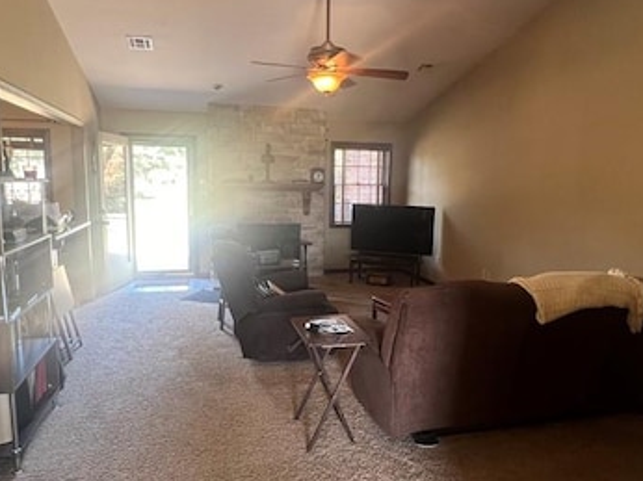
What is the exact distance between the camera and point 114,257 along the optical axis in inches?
244

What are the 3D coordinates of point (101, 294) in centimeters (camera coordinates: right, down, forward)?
(-269, 66, 581)

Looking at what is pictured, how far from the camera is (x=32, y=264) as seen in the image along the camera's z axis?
10.0 ft

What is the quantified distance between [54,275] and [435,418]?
9.60 feet

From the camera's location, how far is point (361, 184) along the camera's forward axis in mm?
7776

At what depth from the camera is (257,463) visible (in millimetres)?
2443

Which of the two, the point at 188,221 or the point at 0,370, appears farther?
the point at 188,221

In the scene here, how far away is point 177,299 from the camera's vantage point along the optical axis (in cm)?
565

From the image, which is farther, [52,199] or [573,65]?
[52,199]

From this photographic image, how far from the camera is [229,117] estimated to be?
6.74 meters

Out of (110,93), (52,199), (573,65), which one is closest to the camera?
(573,65)

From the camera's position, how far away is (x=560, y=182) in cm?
453

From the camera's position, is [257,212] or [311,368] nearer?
[311,368]

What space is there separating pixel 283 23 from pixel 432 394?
145 inches

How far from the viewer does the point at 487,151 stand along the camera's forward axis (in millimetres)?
5653

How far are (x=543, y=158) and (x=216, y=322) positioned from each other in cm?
365

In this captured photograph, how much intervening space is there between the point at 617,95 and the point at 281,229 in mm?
4322

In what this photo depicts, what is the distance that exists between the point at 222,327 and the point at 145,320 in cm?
86

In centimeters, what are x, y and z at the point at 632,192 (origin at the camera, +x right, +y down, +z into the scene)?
(251, -39, 386)

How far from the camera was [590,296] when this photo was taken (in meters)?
2.56

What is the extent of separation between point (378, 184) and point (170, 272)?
3.55m

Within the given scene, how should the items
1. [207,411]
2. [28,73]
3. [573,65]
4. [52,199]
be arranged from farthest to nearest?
[52,199] → [573,65] → [28,73] → [207,411]

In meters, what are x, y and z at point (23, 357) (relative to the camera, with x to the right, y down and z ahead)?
(-1.62, 0.63, 2.58)
